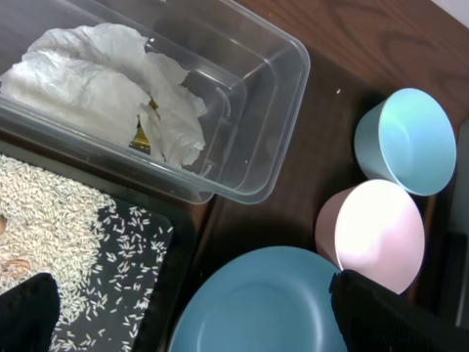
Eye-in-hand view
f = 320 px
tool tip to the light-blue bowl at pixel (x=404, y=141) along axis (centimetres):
30
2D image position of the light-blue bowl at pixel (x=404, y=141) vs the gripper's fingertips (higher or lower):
higher
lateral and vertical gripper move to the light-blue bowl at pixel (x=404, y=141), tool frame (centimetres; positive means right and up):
(26, -6)
